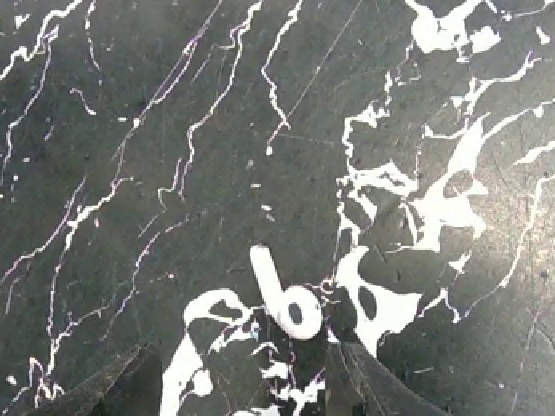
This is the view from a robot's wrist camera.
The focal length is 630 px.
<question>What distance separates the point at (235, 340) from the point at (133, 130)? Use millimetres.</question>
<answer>Approximately 78 millimetres.</answer>
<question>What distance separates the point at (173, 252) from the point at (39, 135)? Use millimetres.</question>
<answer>Approximately 67 millimetres.</answer>
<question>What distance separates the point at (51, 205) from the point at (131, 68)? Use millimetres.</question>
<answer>Approximately 55 millimetres.</answer>
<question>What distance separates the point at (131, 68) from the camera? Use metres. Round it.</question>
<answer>Approximately 0.22 metres.</answer>
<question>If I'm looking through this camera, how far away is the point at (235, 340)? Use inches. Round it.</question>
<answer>Approximately 8 inches.</answer>
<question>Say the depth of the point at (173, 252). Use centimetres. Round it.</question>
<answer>Approximately 21 centimetres.</answer>
